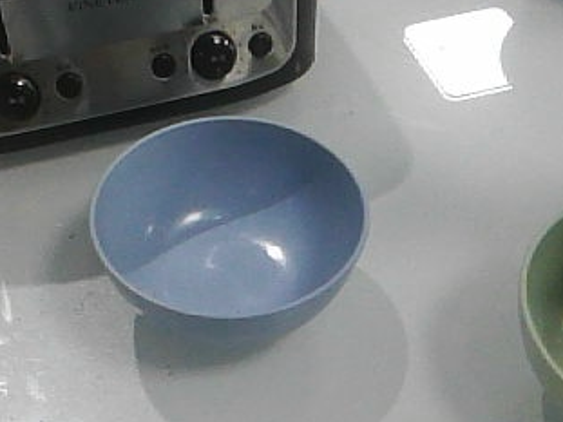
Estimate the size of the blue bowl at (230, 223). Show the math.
Physical size: about 13.1 cm
Edges: (91, 229), (364, 229)
Apparent size = 364 - 91 = 273 px
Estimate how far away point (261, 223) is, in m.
0.491
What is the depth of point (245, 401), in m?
0.427
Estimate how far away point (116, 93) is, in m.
0.515
